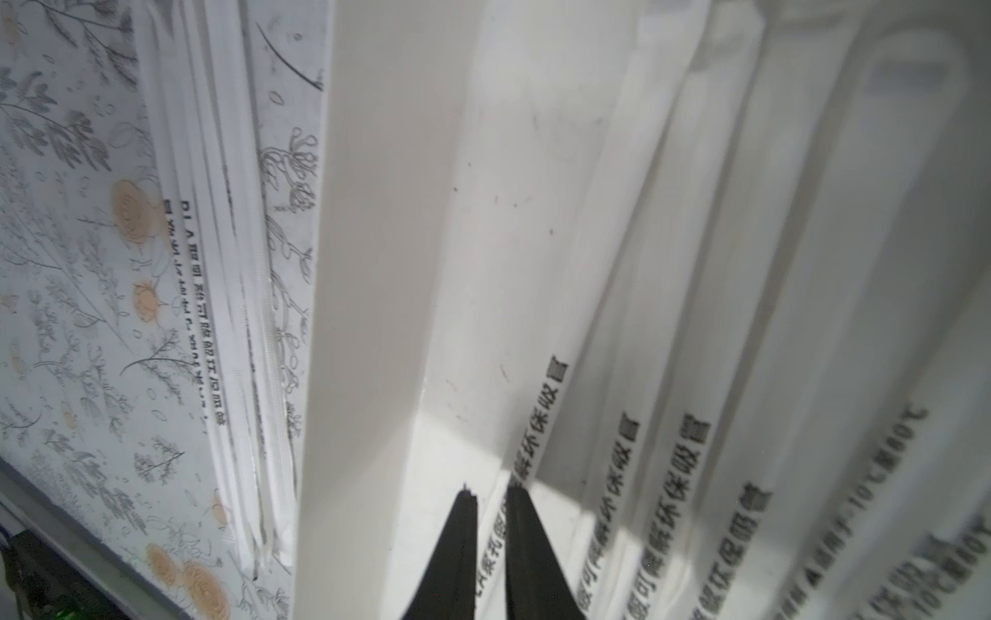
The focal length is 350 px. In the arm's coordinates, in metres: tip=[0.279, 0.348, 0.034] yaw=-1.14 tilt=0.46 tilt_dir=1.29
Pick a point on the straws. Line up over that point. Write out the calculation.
Straws: pixel (611, 456)
Where the gripper would land: (510, 473)
Gap right in the image ~ 0.030 m
Gap up in the image ~ 0.013 m
Image right, in the arm's axes = (cos(yaw), sin(yaw)) = (cos(-1.14), sin(-1.14)) = (0.418, -0.909)
Image up, in the arm's axes = (-sin(yaw), cos(yaw)) = (0.909, 0.418)
Move = gap right * image right + gap up * image up = 0.030 * (0.418, -0.909) + 0.013 * (0.909, 0.418) = (0.024, -0.022) m
Goal = tip + move = (0.279, 0.348) + (0.024, -0.022) = (0.303, 0.326) m
Distance to move = sqrt(0.024**2 + (-0.022)**2) = 0.033 m
Lined up already (within 0.02 m)? 0.033 >= 0.02, so no
